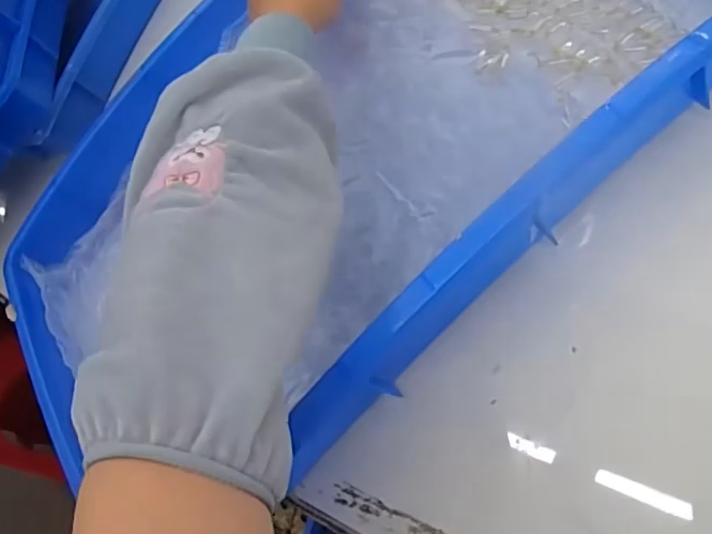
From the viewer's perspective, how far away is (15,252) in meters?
0.552

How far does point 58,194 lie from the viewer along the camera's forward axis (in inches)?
21.80

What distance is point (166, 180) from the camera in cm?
30.6

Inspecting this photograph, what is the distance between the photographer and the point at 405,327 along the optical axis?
12.74 inches

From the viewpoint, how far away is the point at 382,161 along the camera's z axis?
437mm

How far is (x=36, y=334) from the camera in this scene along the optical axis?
1.662 feet

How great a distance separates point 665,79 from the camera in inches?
11.73

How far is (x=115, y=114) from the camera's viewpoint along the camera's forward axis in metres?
0.545

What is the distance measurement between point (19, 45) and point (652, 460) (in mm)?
631

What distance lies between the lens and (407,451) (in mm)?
372

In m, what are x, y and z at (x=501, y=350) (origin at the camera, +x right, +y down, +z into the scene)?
(0.082, 0.048, 0.365)

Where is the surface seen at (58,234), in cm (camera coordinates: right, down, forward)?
(-28.0, -4.2, 57.1)

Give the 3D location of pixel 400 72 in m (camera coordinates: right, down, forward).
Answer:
(0.025, -0.140, 0.461)
